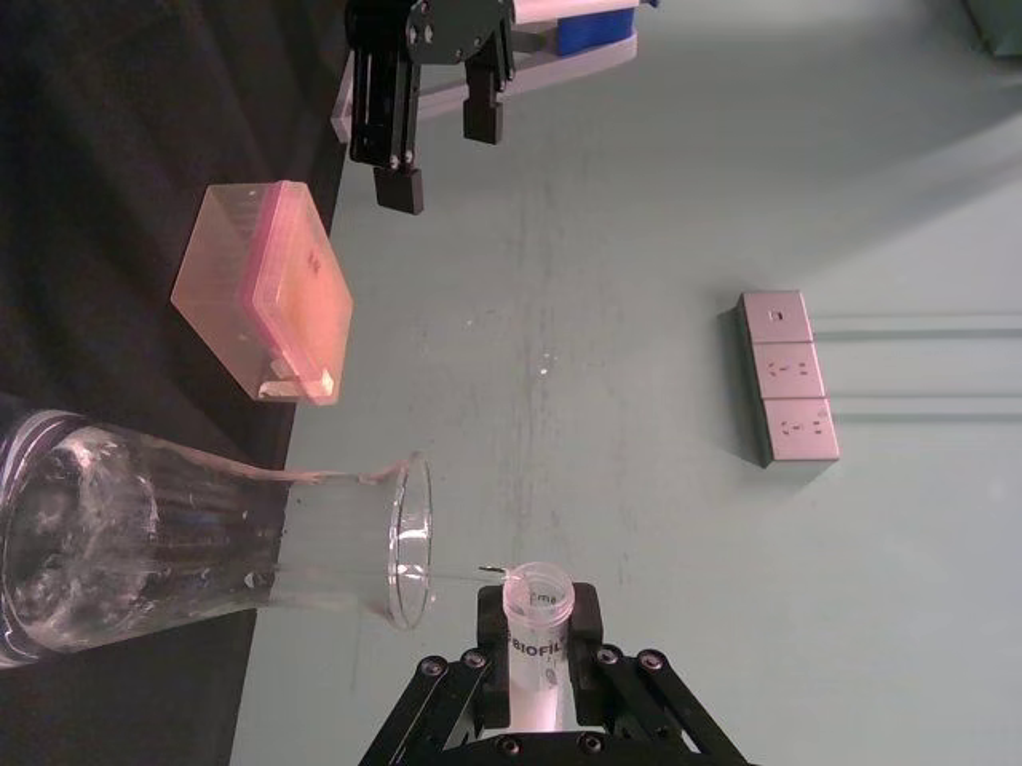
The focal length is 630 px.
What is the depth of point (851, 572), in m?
0.75
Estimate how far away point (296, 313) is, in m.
0.34
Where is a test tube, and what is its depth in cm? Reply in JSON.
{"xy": [537, 589], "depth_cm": 15.2}
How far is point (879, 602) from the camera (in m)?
0.73
